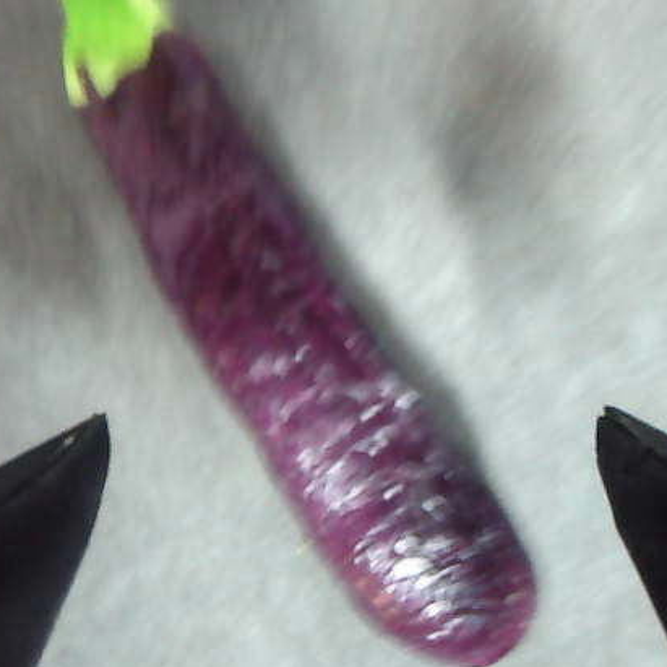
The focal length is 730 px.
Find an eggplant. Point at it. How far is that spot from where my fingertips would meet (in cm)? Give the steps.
Where the fingertips would meet: at (354, 435), depth ≈ 13.3 cm
Eggplant: at (309, 385), depth ≈ 15.0 cm
Ahead = object depth - fingertip depth = 15.0 - 13.3 = 1.7 cm
Right of the fingertips ≈ -0.9 cm
Down from the fingertips ≈ -0.7 cm
Distance = sqrt(ahead^2 + right^2 + down^2) = sqrt(1.7^2 + (-0.9)^2 + (-0.7)^2) = 2.0 cm
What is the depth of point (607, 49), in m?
0.189
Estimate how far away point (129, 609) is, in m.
0.176
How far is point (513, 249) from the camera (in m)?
0.188
